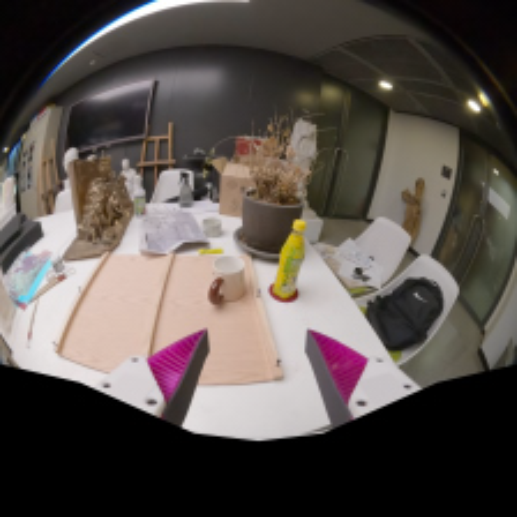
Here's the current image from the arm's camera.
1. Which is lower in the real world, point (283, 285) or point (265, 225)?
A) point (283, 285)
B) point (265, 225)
A
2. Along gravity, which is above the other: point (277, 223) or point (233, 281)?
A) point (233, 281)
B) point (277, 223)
B
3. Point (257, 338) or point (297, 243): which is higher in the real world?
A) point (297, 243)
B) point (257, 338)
A
